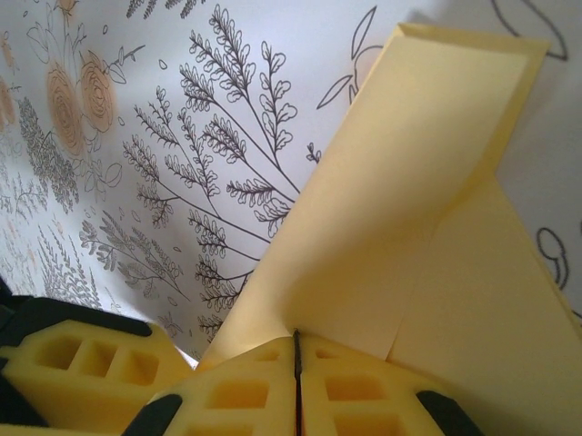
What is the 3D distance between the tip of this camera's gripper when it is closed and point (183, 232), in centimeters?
5.6

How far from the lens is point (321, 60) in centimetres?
6.7

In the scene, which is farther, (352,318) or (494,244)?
(352,318)

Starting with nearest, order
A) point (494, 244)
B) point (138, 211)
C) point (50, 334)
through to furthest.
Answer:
point (494, 244) < point (50, 334) < point (138, 211)

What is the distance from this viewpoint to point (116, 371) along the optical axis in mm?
104

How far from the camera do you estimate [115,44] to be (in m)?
0.117

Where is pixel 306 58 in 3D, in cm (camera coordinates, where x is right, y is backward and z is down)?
(0.3, -6.9, -3.1)

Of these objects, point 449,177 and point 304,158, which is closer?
point 449,177

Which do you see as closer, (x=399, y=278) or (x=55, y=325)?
(x=399, y=278)

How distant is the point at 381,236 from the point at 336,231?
0.40 inches

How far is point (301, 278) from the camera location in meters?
0.083

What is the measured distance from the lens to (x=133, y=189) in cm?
13.7

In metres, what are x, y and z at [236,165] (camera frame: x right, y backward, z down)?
(-0.015, -0.092, -0.013)

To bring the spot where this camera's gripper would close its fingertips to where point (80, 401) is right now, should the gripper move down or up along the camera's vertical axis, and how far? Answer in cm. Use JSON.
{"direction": "down", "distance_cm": 1.7}

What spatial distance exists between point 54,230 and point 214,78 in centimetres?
20.9

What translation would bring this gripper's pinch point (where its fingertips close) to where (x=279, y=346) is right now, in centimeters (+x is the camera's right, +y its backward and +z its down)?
(-0.4, 1.1, -0.6)

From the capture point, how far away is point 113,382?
0.102 m

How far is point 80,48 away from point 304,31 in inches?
4.38

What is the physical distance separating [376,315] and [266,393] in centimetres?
2.7

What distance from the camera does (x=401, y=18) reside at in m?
0.055

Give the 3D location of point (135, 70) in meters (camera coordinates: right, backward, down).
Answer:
(-0.050, -0.112, -0.047)

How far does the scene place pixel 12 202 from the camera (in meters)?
0.307

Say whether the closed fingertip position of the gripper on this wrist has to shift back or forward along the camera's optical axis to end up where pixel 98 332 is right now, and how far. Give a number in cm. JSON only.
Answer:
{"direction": "forward", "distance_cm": 1.8}

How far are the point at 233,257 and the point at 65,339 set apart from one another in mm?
57

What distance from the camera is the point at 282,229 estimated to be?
8.5 centimetres

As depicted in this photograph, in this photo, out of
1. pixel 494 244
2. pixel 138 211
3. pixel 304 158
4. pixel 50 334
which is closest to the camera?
pixel 494 244

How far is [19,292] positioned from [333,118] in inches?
20.00
